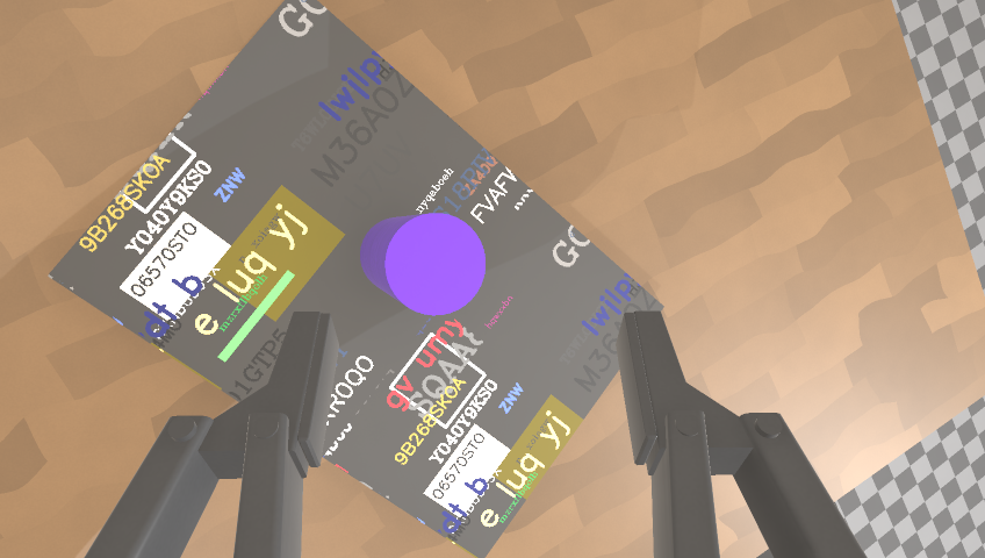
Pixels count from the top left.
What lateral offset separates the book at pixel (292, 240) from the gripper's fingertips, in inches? left by 3.1 inches
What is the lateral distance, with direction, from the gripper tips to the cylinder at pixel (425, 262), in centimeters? left by 1.7 centimeters
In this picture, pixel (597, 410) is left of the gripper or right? right
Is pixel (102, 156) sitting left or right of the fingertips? left
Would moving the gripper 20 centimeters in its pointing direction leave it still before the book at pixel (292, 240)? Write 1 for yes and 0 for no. 0
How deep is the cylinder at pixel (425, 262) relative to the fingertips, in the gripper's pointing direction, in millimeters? approx. 54 millimeters
